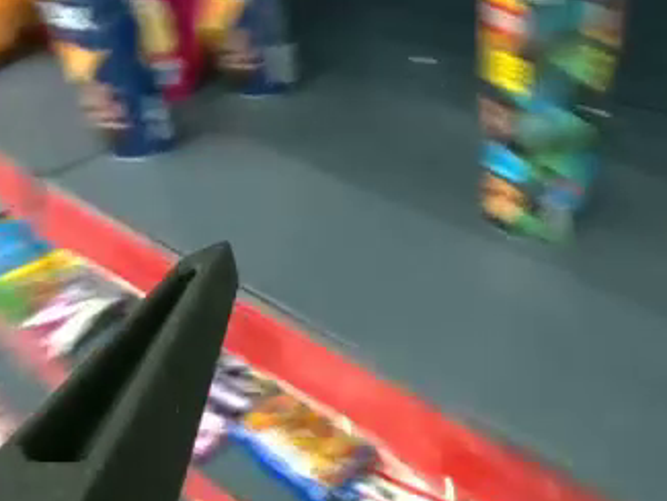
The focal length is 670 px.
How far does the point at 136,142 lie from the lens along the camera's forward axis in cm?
59.7

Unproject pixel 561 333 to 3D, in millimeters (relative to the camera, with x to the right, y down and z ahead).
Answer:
(140, 51, 396)

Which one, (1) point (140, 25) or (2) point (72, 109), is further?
(2) point (72, 109)

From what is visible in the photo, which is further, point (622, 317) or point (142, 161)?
point (142, 161)

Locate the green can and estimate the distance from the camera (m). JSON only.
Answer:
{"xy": [548, 85], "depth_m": 0.379}

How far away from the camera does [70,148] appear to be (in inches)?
25.43

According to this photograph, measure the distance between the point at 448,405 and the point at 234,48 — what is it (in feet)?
1.392

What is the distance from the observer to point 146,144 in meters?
0.598

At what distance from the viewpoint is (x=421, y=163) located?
0.567 meters

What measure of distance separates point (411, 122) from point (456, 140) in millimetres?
52

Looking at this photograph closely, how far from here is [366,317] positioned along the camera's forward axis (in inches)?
16.96

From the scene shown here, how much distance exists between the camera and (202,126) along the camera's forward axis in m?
0.648

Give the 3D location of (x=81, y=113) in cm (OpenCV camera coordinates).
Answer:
(-23.0, -12.6, 69.5)

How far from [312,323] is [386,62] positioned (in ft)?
1.111

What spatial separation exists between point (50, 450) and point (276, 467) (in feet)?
2.444

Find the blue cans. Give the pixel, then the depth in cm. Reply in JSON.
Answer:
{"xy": [124, 23], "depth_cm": 53.8}

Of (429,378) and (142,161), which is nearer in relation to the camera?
(429,378)

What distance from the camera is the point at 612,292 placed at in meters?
0.417

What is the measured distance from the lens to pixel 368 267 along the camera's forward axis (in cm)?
47.0
